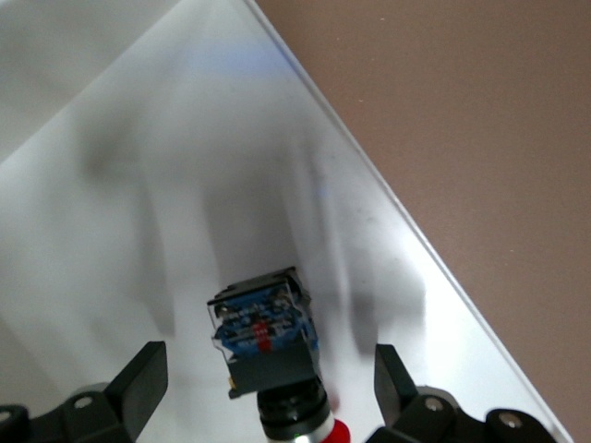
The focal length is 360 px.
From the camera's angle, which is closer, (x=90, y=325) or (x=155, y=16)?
(x=155, y=16)

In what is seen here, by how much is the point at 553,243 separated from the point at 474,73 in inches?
5.80

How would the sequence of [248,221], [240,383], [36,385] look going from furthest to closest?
1. [36,385]
2. [248,221]
3. [240,383]

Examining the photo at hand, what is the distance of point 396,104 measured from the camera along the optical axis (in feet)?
0.923

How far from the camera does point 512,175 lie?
277 millimetres

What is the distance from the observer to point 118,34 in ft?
0.482

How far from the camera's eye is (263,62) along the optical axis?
0.151 metres

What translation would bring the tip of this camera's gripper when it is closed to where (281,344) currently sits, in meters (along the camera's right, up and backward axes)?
(0.004, 0.013, 0.027)

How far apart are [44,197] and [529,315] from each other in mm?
344

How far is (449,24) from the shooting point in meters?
0.269

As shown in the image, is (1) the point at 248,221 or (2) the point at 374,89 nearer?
(1) the point at 248,221

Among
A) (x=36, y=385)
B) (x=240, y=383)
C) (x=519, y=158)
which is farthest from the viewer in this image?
(x=519, y=158)

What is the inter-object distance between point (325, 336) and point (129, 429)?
83 mm

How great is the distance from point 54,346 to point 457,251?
0.913 ft

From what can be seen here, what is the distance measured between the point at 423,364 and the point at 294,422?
63 millimetres

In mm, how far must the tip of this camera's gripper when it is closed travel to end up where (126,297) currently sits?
76

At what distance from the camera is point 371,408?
0.164 m

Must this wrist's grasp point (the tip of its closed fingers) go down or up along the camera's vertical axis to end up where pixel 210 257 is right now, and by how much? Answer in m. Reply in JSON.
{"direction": "up", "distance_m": 0.044}

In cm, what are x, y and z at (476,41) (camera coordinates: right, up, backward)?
(13.6, 13.8, -26.9)

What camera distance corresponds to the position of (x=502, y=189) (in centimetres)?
28.0

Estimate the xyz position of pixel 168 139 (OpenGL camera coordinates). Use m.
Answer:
(-0.058, 0.037, -0.159)

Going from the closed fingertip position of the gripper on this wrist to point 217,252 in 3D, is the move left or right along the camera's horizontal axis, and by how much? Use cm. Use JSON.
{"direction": "left", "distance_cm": 2.6}

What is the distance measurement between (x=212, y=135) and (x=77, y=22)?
62 mm

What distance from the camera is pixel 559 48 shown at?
263 mm

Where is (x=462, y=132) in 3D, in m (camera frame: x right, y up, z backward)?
(0.128, 0.071, -0.278)

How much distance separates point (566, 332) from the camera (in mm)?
287

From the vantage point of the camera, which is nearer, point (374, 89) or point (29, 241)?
point (29, 241)
